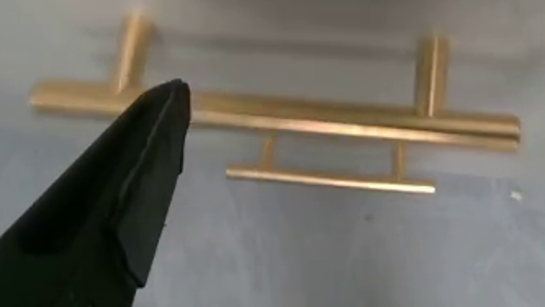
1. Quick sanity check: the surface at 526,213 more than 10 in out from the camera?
Yes
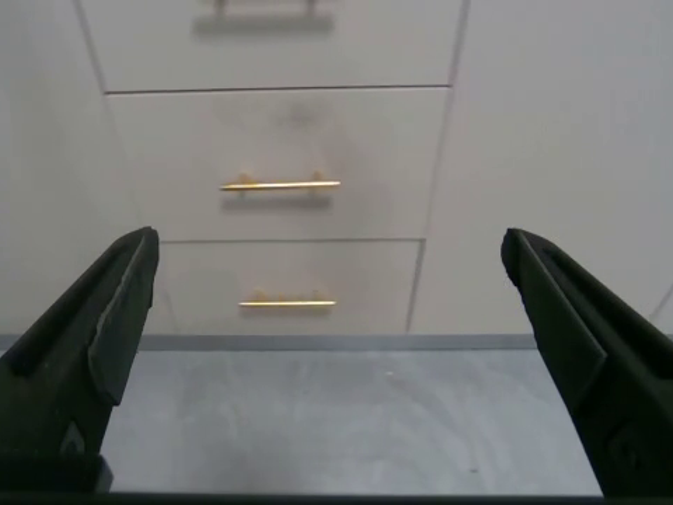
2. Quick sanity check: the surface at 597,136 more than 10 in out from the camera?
Yes
